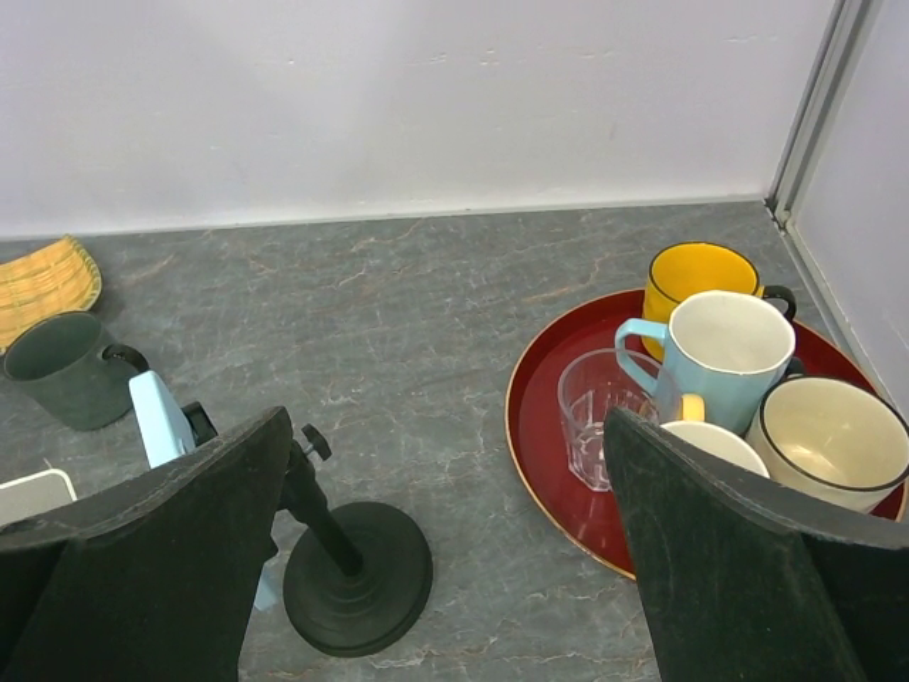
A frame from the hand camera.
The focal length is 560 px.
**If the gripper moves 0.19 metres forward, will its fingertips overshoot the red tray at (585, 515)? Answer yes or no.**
yes

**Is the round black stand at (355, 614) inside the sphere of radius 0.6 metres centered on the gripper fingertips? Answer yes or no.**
yes

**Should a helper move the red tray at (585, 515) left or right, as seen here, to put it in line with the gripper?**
left

